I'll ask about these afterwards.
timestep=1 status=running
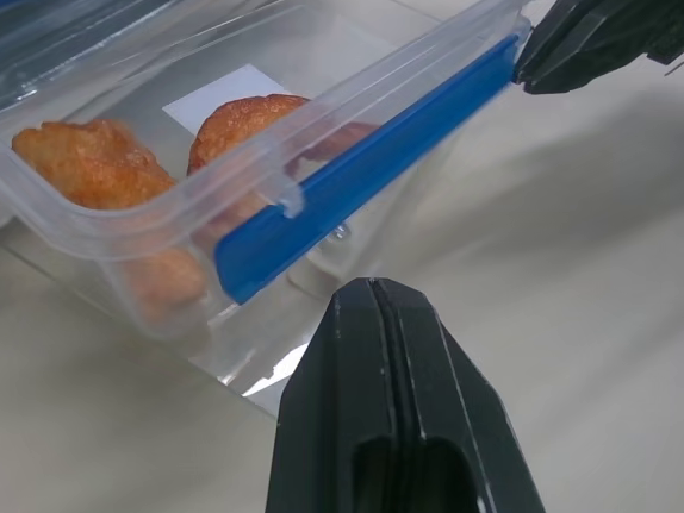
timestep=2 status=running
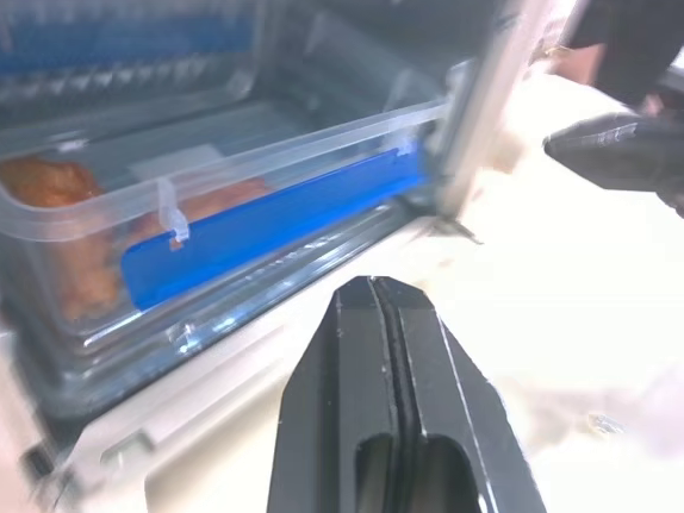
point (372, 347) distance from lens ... 71 mm
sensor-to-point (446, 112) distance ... 300 mm
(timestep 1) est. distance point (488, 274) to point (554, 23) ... 105 mm
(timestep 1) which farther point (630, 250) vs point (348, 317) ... point (630, 250)
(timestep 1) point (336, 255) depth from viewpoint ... 215 mm
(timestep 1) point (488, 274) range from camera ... 218 mm
